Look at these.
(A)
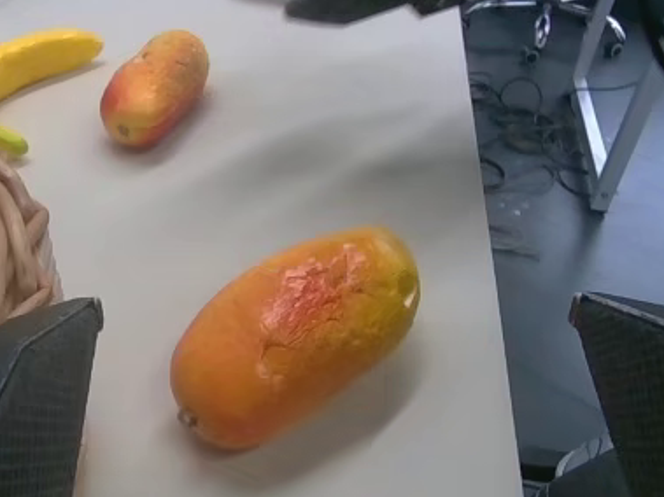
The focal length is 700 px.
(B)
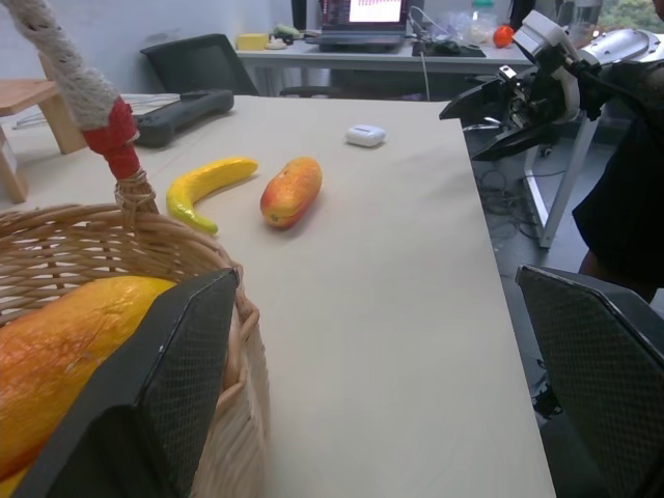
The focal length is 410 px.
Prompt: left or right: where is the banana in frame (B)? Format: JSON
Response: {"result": "left"}

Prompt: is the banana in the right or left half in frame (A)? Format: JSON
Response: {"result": "left"}

